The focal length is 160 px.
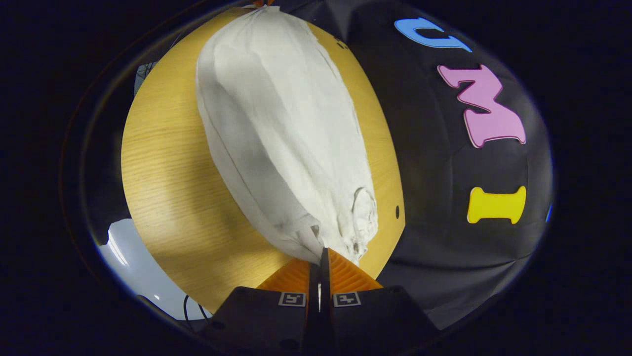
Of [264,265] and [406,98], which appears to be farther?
[406,98]

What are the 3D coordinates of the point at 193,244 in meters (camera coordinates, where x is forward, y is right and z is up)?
(0.092, -0.104, -0.059)

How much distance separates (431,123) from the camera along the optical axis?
410 millimetres

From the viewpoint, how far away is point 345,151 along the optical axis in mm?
259

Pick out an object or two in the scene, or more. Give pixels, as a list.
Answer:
- gathered waist (358, 232)

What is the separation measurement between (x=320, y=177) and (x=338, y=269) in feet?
0.400

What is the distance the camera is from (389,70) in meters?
0.417

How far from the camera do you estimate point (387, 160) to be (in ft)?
1.522

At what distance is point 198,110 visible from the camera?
0.103 m

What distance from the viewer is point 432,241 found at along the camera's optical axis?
53.3cm

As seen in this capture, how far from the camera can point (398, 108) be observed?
1.577 feet

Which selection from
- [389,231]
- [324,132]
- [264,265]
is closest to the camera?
[264,265]

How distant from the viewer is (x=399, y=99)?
1.502 ft

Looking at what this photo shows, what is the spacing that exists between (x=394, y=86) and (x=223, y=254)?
703 millimetres

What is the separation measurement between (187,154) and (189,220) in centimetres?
6.3

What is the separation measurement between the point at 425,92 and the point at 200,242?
688 mm

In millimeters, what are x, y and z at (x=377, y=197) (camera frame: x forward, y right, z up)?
(365, 149, -43)

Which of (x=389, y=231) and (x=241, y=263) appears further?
(x=389, y=231)
